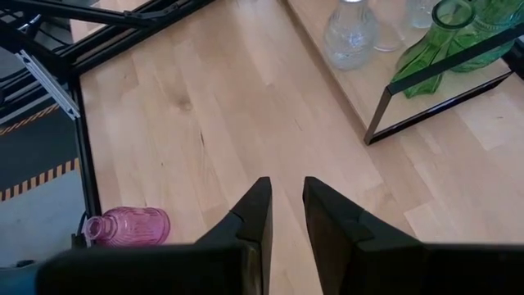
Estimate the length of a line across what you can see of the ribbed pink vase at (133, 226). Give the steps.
Real size ≈ 12.9 cm
Edge pixels: (85, 226), (169, 226)
Size in pixels = 169 - 85 = 84 px
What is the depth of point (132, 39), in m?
0.583
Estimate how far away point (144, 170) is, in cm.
49.3
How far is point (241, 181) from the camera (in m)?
0.441
